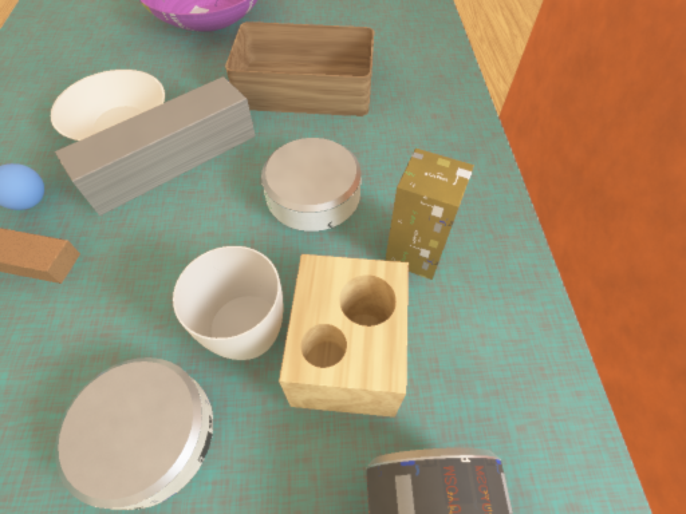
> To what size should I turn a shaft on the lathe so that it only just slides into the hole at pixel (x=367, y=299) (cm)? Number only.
3.5
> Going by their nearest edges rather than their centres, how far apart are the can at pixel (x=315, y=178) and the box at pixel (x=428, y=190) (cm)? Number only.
4.2
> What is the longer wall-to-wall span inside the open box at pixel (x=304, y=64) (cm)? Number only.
14.0
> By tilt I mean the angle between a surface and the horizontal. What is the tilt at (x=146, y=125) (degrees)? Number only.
0
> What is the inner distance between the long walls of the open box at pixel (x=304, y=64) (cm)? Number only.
8.3
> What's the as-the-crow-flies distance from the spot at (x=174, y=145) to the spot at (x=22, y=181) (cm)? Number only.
12.7
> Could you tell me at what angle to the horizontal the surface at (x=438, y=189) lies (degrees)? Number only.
0
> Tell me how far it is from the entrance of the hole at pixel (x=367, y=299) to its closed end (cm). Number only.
6.1
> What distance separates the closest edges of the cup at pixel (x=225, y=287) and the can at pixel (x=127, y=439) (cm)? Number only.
1.9
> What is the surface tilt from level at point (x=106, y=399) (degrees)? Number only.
0
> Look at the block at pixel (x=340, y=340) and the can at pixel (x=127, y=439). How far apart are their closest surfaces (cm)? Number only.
5.1
